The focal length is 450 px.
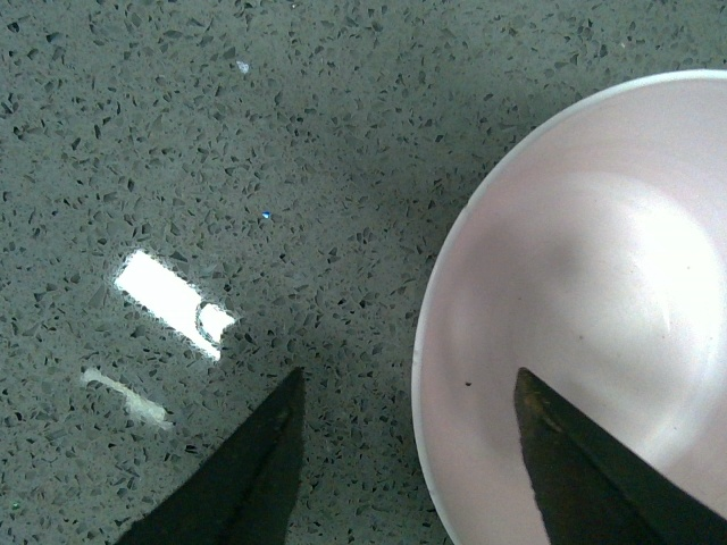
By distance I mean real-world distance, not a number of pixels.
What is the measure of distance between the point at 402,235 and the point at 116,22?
0.094 metres

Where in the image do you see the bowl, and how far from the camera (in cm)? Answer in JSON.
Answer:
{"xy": [592, 295], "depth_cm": 13.2}

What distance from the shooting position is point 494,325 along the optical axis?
130 millimetres

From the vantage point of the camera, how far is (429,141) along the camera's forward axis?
12.7cm

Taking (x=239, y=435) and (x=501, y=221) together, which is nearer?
(x=239, y=435)

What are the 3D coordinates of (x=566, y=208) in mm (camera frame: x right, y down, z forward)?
(59, -20, 130)

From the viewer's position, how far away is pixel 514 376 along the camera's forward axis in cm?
13.1

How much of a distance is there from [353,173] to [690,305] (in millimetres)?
106

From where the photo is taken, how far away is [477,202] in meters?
0.080

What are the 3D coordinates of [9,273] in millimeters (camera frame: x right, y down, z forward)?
(-92, -1, 117)

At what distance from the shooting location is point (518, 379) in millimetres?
100

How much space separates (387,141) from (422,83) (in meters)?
0.019

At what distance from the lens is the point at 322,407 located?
0.126 m

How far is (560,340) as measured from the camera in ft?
0.434

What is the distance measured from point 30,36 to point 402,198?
0.344 feet

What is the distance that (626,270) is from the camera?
132 millimetres
